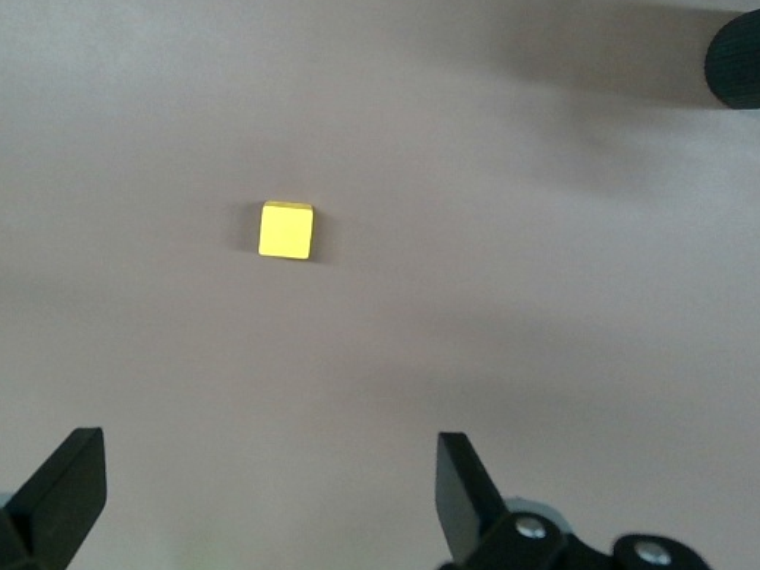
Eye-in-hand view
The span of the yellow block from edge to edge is 0.049 m.
